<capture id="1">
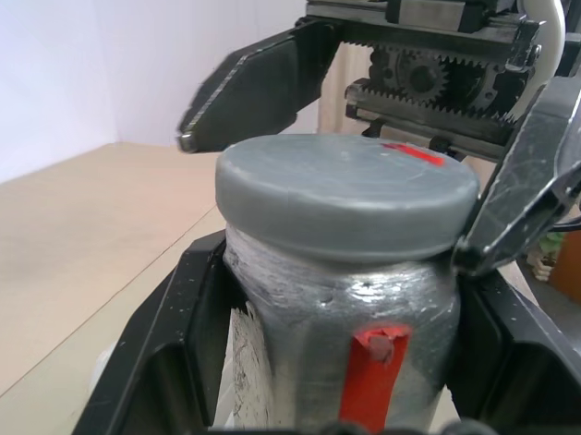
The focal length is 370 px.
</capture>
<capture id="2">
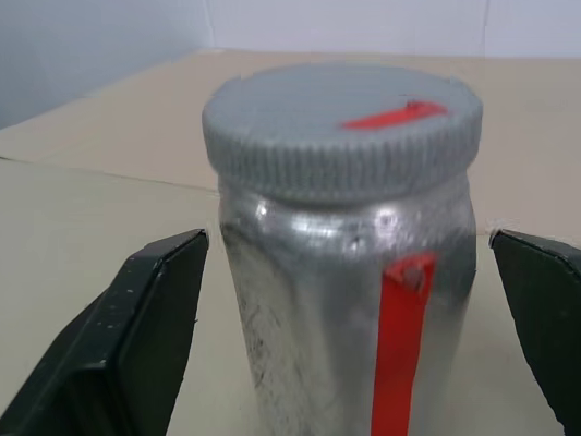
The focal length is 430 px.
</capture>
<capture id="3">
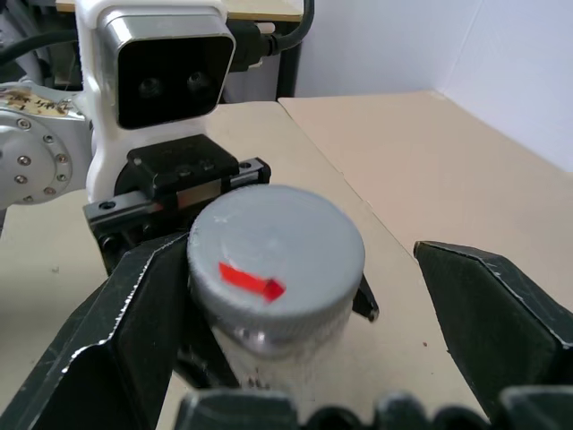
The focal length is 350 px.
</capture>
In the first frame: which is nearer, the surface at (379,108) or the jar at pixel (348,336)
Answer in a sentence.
The jar at pixel (348,336) sits closer.

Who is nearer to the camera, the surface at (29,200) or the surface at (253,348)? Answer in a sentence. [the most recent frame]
The surface at (253,348) is closer.

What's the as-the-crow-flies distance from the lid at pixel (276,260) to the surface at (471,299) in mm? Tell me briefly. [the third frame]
Around 44 mm.

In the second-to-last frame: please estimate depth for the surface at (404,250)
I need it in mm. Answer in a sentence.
I'd say 67 mm.

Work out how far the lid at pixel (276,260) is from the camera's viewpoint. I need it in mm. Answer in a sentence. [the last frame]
The depth is 87 mm.

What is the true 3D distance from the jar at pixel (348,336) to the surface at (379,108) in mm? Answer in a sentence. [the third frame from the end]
I get 96 mm.

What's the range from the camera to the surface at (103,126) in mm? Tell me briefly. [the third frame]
Around 125 mm.

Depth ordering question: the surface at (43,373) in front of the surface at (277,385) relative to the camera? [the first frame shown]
No

